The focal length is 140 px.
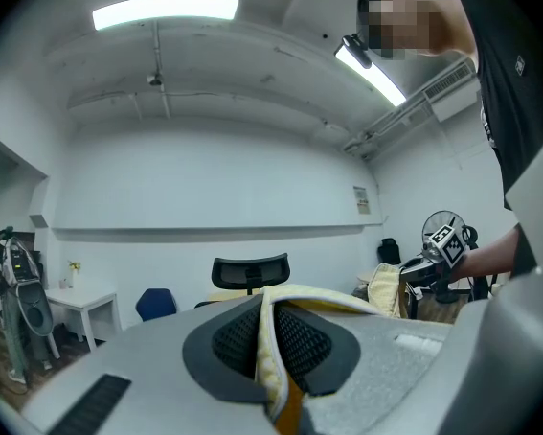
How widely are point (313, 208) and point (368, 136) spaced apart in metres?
1.604

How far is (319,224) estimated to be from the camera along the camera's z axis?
2.070 metres

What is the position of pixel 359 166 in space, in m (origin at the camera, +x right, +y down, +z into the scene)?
(1.917, -1.121, 2.811)

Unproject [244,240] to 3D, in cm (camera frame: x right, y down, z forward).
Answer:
(-33.1, 27.9, 176.1)

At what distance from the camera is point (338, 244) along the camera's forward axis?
226.8 cm

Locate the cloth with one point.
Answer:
(269, 343)

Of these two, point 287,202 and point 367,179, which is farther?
point 367,179

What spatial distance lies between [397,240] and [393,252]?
289mm

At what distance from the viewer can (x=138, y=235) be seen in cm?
131.1

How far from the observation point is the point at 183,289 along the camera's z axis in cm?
138.5

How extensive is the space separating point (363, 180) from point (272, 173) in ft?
6.819

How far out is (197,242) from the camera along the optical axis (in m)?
1.557

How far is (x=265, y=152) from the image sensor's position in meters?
1.998

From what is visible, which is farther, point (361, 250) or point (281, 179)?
point (361, 250)

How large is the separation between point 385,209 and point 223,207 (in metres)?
3.167

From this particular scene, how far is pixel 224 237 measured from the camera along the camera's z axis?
1684 millimetres

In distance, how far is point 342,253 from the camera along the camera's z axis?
7.430 feet

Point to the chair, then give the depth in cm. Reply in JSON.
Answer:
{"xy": [248, 273], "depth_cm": 53.6}

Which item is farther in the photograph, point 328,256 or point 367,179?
point 367,179
